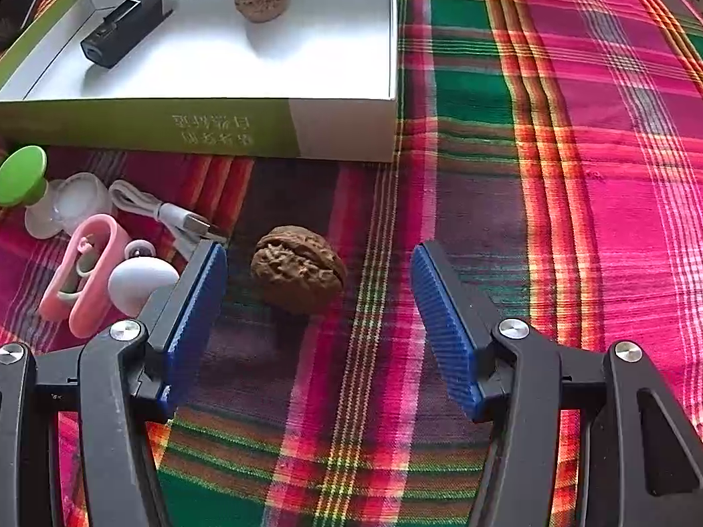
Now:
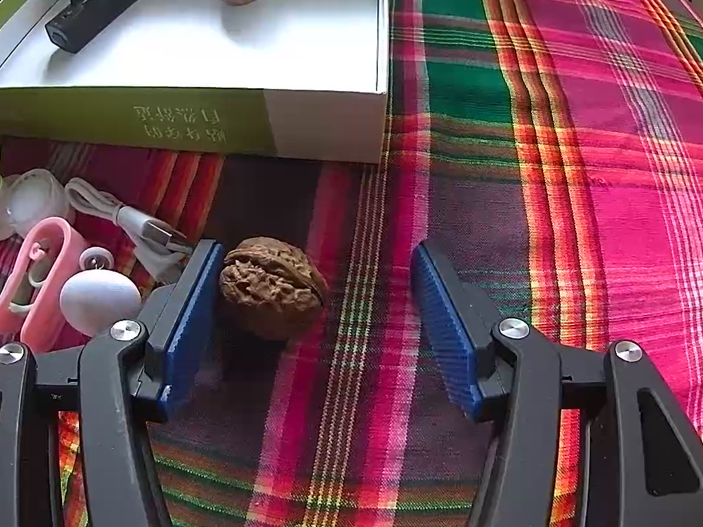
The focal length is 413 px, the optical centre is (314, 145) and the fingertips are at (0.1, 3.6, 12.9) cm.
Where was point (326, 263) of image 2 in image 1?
[345, 248]
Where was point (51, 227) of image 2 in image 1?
[98, 223]
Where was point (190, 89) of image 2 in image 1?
[219, 100]
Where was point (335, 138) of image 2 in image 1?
[352, 141]
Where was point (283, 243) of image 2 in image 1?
[308, 231]
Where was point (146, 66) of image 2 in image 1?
[177, 79]
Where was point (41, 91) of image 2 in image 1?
[78, 103]
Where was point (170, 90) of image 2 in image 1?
[200, 100]
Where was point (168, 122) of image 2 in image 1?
[203, 129]
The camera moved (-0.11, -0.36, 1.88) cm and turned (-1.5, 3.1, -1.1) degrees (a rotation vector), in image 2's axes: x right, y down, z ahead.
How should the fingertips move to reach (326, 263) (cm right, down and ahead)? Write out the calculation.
Match in image 1: (345, 248)
Lens distortion: small
Corrected for the turn = (345, 248) rotated by (1.5, -3.1, 1.1) degrees = (321, 237)
Parallax in y = 237 - 263 = -26 px
Pixels from centre = 237 - 145 = 92 px
Depth = (focal length × move down - pixels from centre × move ahead) / parallax = (413 × (-0.36) - 92 × 1.88) / (-26) = (-148.68 - 172.96) / (-26) = -321.64 / (-26) = 12.4 cm
Right of the camera = (x - centre x) × depth / focal length = (326 - 314) × 12.4 / 413 = 0.4 cm
Down from the camera = (y - centre y) × depth / focal length = (263 - 145) × 12.4 / 413 = 3.5 cm
Offset = (right, down, depth) - fingertips = (0.4, 3.5, 12.4) - (0.1, 3.6, 12.9) = (0.3, -0.1, -0.5) cm
Would the fingertips close on that exact spot? yes
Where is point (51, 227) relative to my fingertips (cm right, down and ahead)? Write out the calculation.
Match in image 1: (98, 223)
Lens distortion: too large to triangulate
Depth ≈ 12.0 cm
Right of the camera ≈ -9.1 cm
Down from the camera ≈ 2.8 cm
Offset = (right, down, depth) - fingertips = (-9.1, 2.8, 12.0) - (0.1, 3.6, 12.9) = (-9.2, -0.8, -0.9) cm
Would the fingertips close on that exact spot? no
